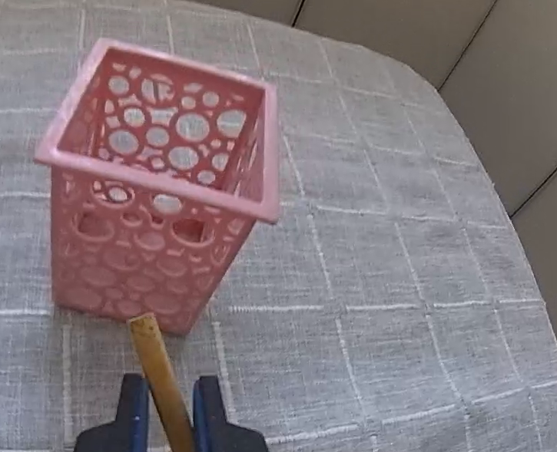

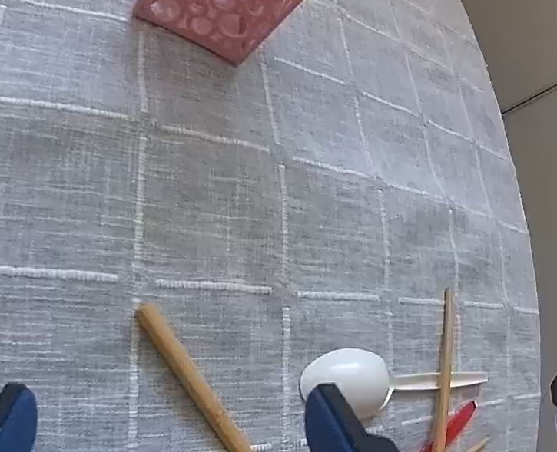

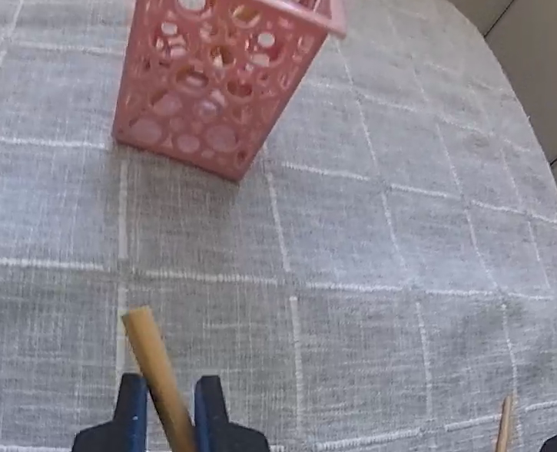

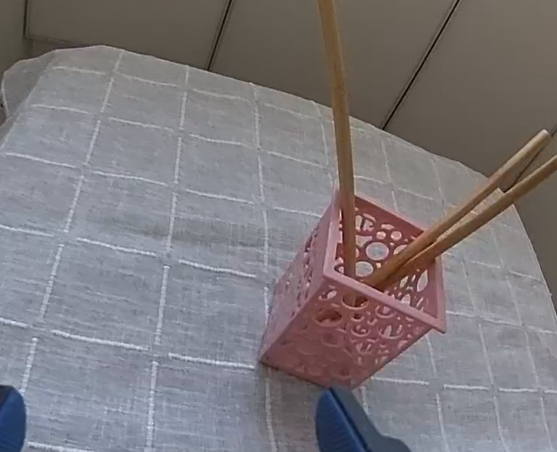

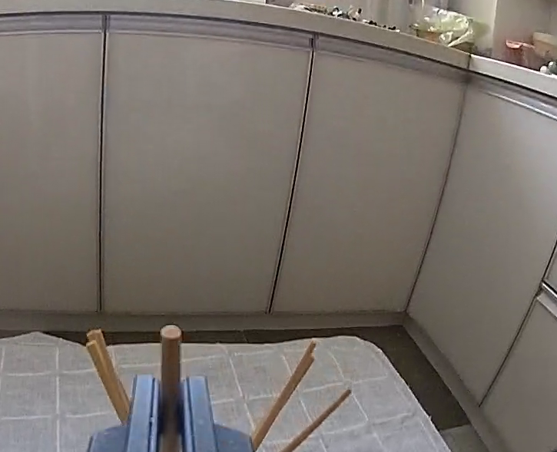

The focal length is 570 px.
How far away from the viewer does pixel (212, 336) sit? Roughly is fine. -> 109 cm.
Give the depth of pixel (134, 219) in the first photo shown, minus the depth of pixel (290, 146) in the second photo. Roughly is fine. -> -9 cm.
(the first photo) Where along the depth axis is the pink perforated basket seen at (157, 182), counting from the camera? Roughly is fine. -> 13 cm.
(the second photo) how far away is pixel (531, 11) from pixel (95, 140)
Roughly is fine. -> 97 cm.
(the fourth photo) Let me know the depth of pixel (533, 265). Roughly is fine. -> 51 cm.
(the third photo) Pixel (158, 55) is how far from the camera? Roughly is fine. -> 17 cm.
